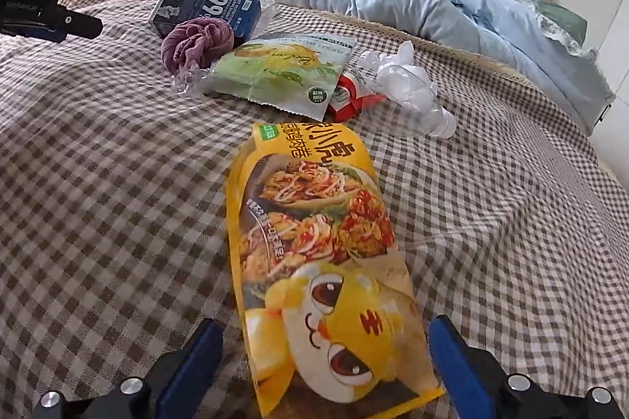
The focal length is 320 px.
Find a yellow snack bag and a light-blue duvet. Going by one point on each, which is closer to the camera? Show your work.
Yellow snack bag: at (332, 327), depth ≈ 10.6 cm
Light-blue duvet: at (446, 7), depth ≈ 49.3 cm
Compare the depths: 10.6 < 49.3
Closer: yellow snack bag
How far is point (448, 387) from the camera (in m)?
0.088
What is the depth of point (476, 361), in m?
0.080
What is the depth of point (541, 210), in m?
0.286
